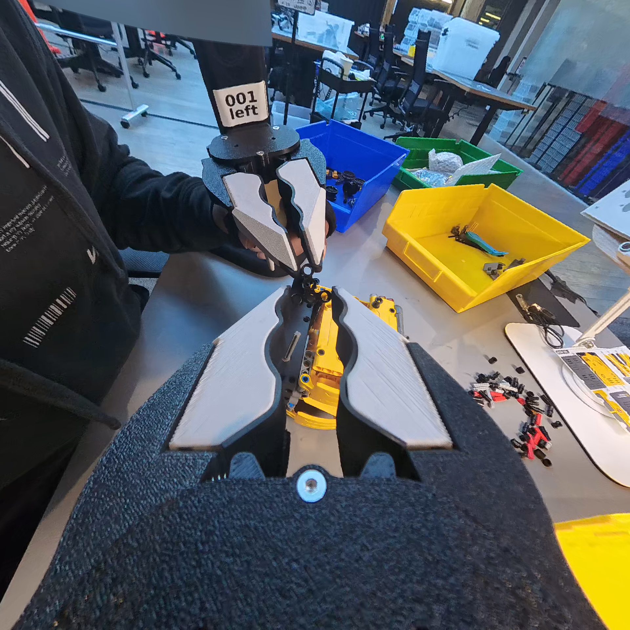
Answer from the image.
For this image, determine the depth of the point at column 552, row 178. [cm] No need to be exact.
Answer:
402cm
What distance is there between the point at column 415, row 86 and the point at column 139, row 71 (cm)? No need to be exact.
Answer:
334cm
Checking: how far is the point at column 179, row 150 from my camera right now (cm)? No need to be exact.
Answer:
216cm
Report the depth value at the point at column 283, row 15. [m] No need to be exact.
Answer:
2.47m
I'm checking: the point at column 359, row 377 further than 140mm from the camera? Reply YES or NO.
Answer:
NO
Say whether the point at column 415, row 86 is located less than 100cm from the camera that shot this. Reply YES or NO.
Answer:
NO
